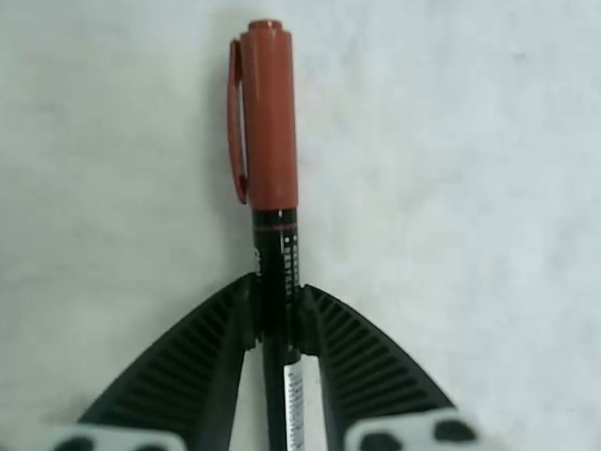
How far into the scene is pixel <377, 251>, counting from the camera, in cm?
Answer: 13.2 centimeters
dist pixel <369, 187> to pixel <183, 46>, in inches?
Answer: 2.5 inches
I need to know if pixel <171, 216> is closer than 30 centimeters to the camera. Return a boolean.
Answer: true
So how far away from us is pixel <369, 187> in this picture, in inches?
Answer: 5.1 inches
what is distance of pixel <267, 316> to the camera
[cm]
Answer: 12.0 centimeters
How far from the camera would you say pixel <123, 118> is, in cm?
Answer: 12.8 centimeters
